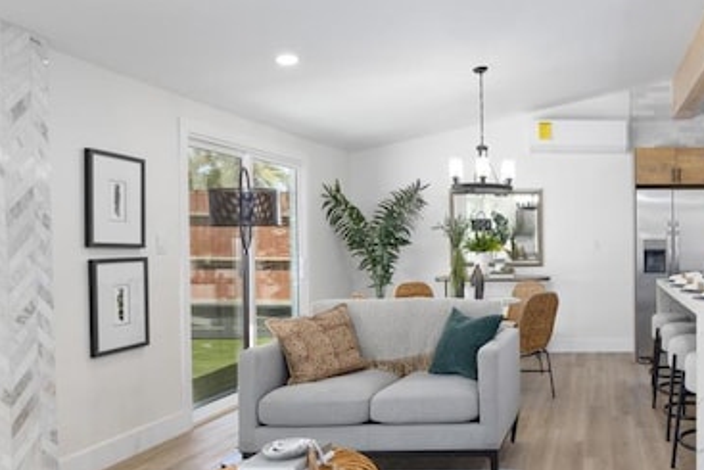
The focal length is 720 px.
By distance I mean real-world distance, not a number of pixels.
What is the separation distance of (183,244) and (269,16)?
1.82 m

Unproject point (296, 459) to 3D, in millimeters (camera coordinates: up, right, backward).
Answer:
(-781, -185, -2549)

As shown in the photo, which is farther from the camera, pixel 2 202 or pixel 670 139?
pixel 670 139

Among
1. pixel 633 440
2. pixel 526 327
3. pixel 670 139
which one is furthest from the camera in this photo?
pixel 670 139

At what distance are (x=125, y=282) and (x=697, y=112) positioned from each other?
598 cm

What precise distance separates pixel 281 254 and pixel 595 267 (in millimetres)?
3353

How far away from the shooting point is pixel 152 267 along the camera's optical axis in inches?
186

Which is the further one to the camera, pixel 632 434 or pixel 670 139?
pixel 670 139

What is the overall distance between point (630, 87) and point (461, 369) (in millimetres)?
4734

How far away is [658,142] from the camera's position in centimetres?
739

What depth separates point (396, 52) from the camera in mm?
4807

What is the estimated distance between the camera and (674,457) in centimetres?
366

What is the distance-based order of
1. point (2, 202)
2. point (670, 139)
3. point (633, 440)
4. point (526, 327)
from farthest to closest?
point (670, 139) → point (526, 327) → point (633, 440) → point (2, 202)

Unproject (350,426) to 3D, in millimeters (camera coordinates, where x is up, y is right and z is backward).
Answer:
(-977, 0, -3693)

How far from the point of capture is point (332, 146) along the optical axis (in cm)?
766

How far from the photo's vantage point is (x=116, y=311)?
4.32 metres

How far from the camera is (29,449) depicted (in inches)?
144

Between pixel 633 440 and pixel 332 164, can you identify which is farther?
pixel 332 164

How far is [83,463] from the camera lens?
4063mm

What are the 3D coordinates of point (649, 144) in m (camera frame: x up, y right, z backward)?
(0.98, 3.22, -7.41)

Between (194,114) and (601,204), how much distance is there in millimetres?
4399

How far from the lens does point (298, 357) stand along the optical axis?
4.00 metres

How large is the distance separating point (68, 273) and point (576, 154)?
17.5ft
